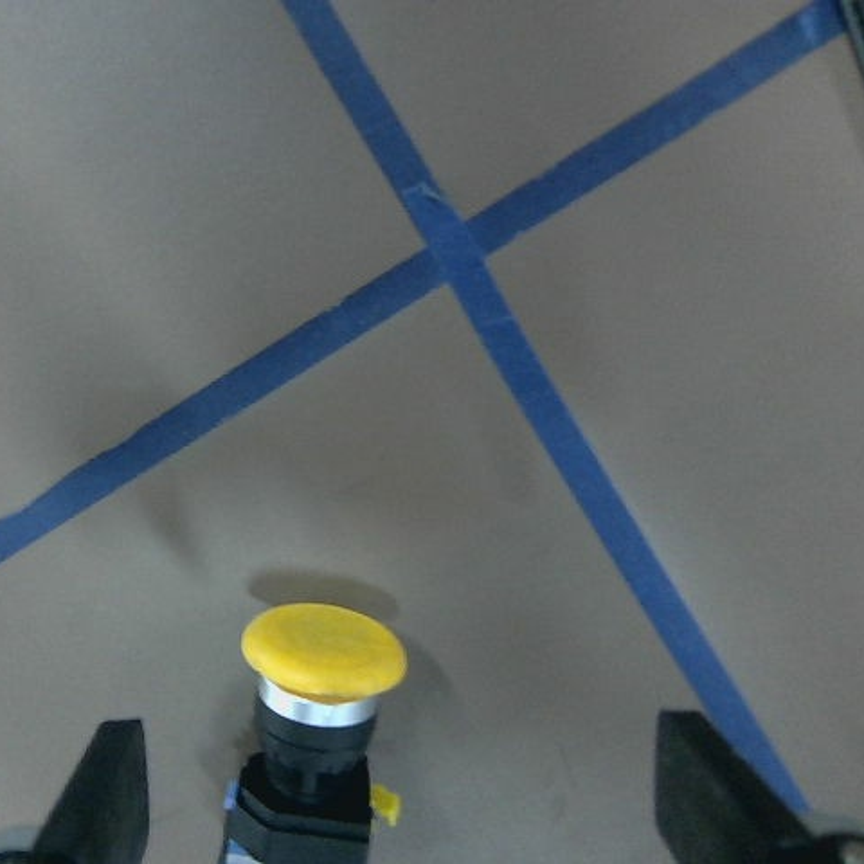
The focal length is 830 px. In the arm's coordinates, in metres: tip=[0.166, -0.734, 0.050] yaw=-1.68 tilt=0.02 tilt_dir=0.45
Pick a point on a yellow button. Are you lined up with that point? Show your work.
Yellow button: at (321, 652)
Going straight down, the gripper lands at: (386, 679)
Error right in the picture ~ -0.015 m
Error up in the picture ~ 0.005 m
Picture right, in the arm's axes = (cos(yaw), sin(yaw)) = (cos(-1.68), sin(-1.68)) = (-0.109, -0.994)
Picture up, in the arm's axes = (-sin(yaw), cos(yaw)) = (0.994, -0.109)
Move = error right * picture right + error up * picture up = -0.015 * (-0.109, -0.994) + 0.005 * (0.994, -0.109) = (0.007, 0.014) m
Target = tip + move = (0.166, -0.734) + (0.007, 0.014) = (0.173, -0.720) m
Length of the move = sqrt(0.007**2 + 0.014**2) = 0.016 m
Lined up (within 0.02 m)? 0.016 < 0.02, so yes
